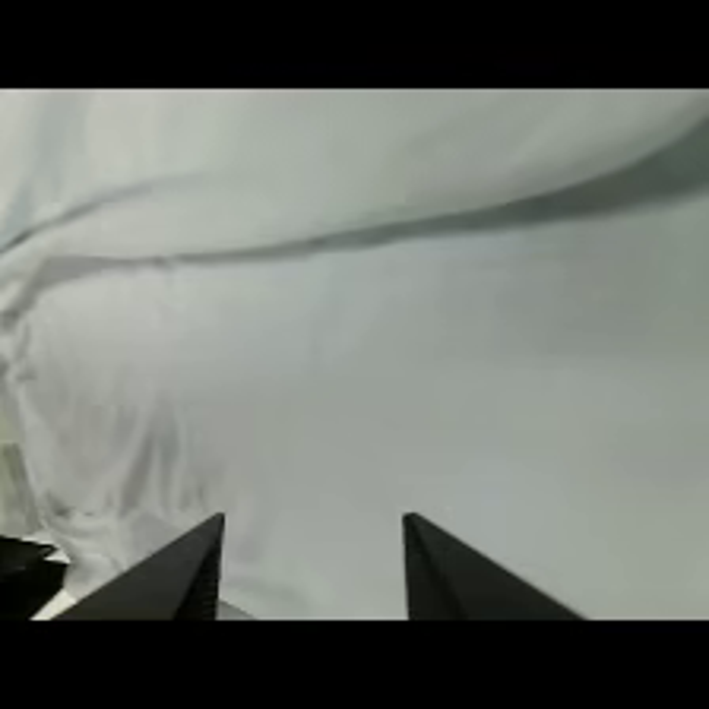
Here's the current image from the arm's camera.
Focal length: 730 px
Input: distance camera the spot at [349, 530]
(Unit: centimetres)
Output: 34.0 centimeters
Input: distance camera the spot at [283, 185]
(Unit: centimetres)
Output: 31.9 centimeters
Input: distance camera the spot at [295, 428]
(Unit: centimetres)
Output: 35.5 centimeters
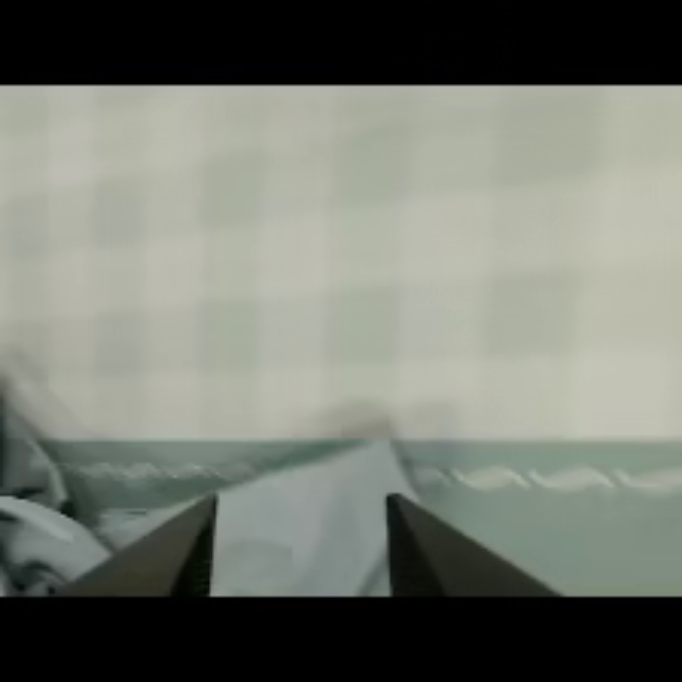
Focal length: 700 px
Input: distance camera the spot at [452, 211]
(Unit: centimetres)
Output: 32.1 centimeters
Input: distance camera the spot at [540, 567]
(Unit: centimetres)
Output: 31.4 centimeters
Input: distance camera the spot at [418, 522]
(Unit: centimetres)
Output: 17.2 centimeters
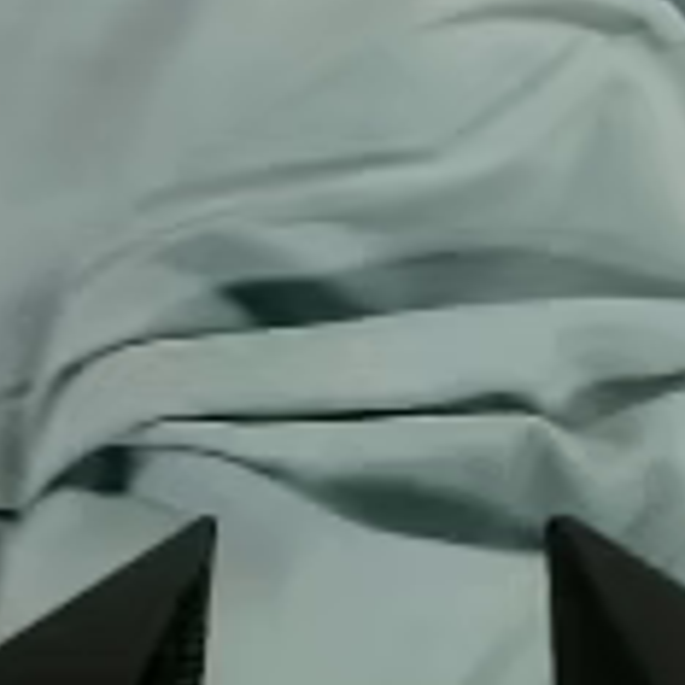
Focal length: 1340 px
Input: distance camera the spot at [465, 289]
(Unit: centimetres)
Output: 32.8 centimeters
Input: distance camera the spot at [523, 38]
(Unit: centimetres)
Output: 33.6 centimeters
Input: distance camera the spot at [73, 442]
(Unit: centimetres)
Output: 30.8 centimeters
